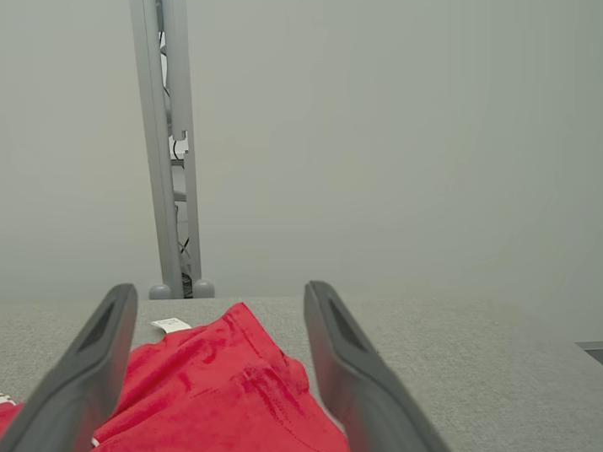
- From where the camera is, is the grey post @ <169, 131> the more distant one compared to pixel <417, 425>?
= yep
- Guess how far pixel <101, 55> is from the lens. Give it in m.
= 0.555
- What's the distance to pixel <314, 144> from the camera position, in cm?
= 67.4
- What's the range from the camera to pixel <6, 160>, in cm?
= 56.9
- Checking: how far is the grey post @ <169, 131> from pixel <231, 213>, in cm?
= 16.7
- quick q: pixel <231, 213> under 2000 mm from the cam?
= yep
